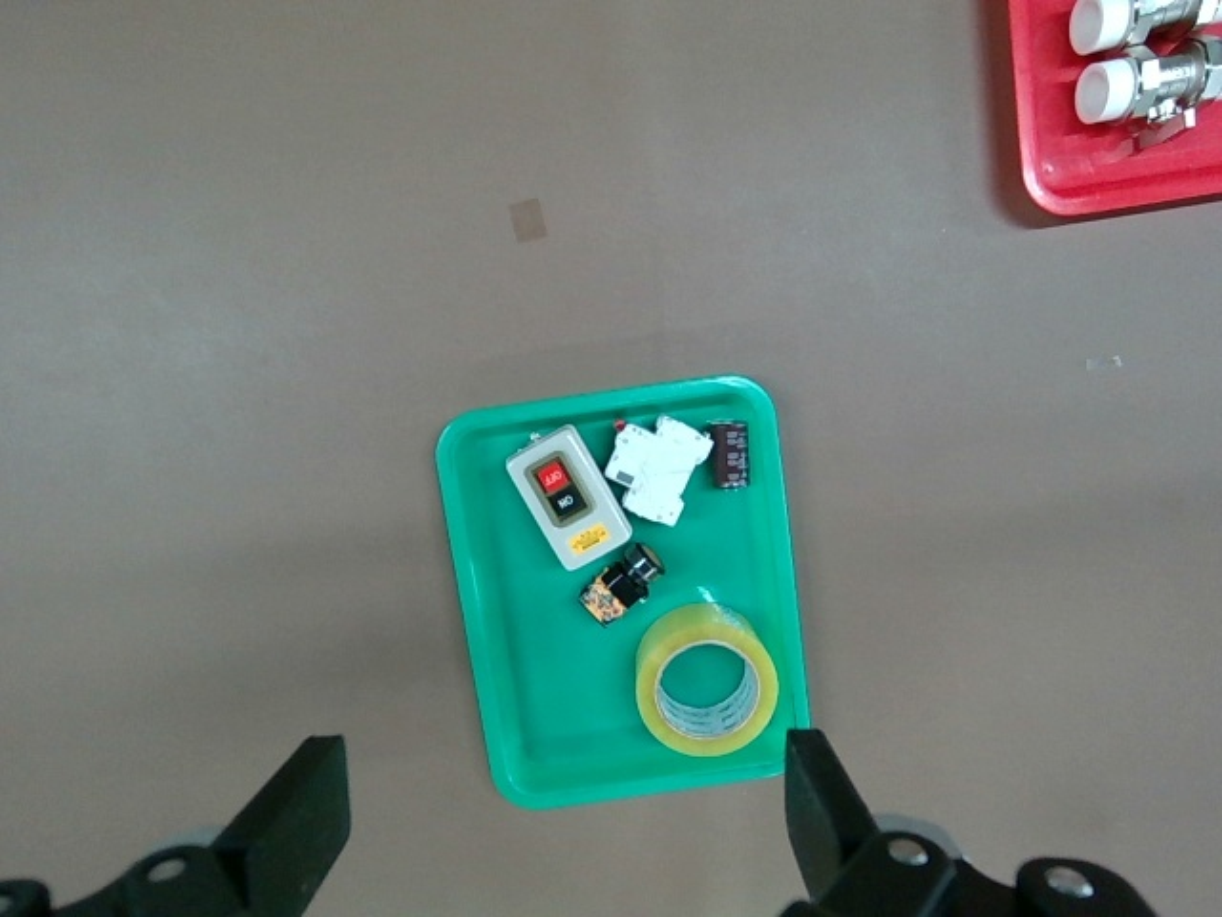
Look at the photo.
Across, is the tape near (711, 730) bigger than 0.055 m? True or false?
True
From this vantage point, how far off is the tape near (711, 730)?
I'd estimate 589 mm.
